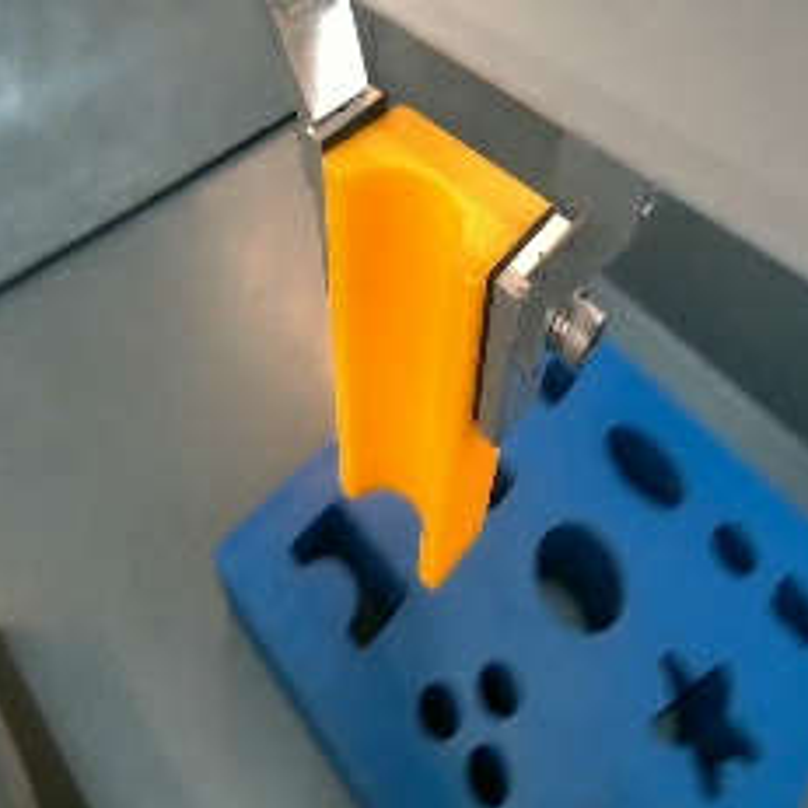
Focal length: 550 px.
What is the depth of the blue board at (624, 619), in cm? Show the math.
Actual span ~ 24.1 cm
Opposite edges: (358, 794), (791, 511)
Span in pixels = sqrt((791 - 358)**2 + (794 - 511)**2) = 517 px
Depth = focal length * actual span / span in pixels = 550 * 24.1 / 517 = 25.6 cm
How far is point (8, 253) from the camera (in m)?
0.366
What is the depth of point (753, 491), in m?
0.283
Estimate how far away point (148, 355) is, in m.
0.354
